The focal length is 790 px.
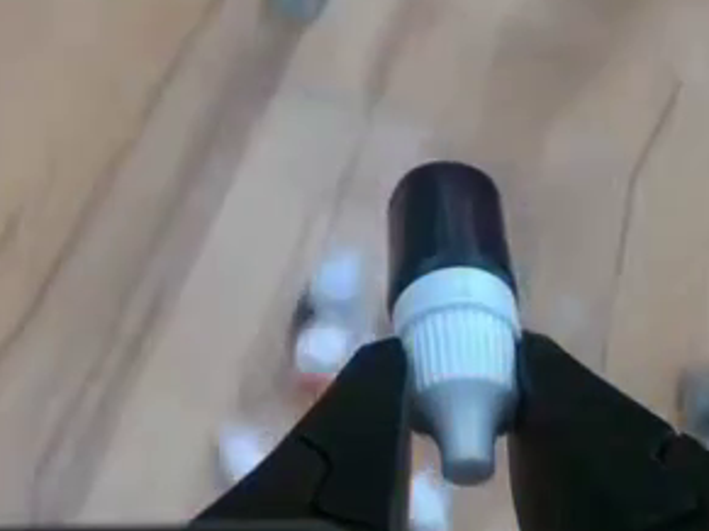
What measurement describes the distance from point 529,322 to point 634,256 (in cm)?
6.9

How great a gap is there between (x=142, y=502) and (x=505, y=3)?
0.304 meters

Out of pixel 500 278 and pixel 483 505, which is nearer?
pixel 500 278

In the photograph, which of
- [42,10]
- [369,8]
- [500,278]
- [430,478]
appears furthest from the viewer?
[369,8]

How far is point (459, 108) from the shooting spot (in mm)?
380

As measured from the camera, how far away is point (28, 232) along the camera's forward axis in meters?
0.309

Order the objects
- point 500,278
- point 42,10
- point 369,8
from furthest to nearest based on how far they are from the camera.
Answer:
1. point 369,8
2. point 42,10
3. point 500,278

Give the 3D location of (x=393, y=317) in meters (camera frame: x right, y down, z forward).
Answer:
(0.006, 0.007, 0.110)

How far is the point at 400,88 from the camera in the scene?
1.230ft

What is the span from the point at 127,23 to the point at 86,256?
115 millimetres

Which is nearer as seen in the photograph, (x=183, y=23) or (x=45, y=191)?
(x=45, y=191)

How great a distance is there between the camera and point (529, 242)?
36.0 centimetres

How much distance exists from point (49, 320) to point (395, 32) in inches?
8.31

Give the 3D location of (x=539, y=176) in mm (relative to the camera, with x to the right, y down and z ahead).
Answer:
(90, -43, 376)

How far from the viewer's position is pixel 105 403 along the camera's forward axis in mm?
292

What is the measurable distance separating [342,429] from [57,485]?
0.769 ft

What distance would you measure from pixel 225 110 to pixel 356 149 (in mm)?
61

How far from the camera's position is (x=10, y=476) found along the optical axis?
0.276 meters

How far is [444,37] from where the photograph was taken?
0.394 meters

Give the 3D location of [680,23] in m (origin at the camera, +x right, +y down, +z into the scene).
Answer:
(0.191, -0.142, 0.445)

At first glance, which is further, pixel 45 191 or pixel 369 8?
pixel 369 8

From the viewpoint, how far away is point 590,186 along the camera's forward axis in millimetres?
381

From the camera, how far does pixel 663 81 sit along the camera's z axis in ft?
1.384
